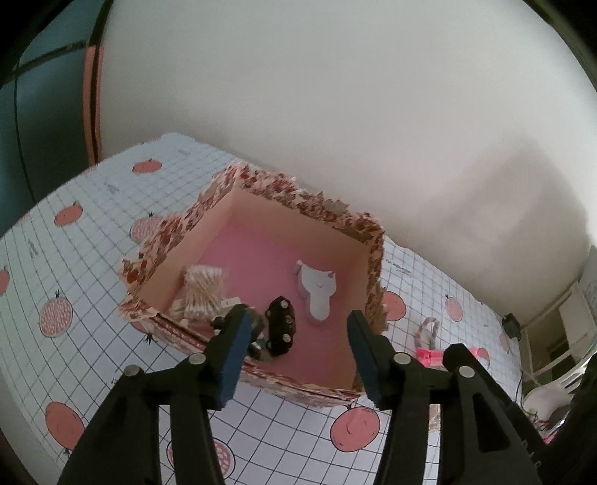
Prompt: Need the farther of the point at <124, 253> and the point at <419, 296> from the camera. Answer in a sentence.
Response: The point at <419, 296> is farther.

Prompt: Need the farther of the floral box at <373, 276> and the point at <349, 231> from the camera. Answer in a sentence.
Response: The point at <349, 231> is farther.

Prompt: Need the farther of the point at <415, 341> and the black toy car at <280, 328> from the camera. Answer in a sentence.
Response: The point at <415, 341> is farther.

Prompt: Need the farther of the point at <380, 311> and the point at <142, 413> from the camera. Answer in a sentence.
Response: The point at <380, 311> is farther.

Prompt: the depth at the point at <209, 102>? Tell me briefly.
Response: About 52 cm.

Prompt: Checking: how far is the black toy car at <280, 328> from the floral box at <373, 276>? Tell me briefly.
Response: 13 cm

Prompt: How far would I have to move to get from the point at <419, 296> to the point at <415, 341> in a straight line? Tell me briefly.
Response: ~11 cm

